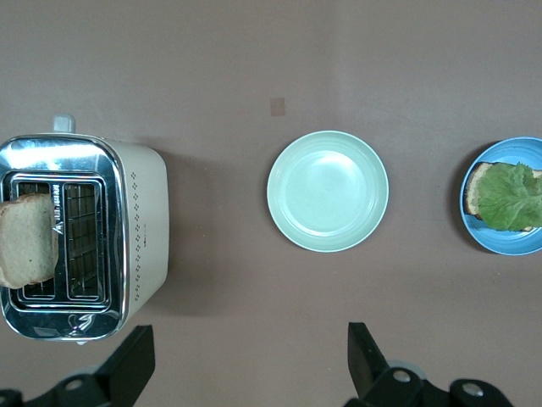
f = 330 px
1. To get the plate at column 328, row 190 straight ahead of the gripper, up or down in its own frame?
up
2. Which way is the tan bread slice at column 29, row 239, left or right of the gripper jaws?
left
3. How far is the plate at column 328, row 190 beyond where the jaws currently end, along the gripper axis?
roughly 15.6 inches
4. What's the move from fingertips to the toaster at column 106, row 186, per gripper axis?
7.2 inches left, 2.7 inches up, 8.5 inches forward
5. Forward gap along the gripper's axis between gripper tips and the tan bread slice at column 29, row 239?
roughly 8.1 inches
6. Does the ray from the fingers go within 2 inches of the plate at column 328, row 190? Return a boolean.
false
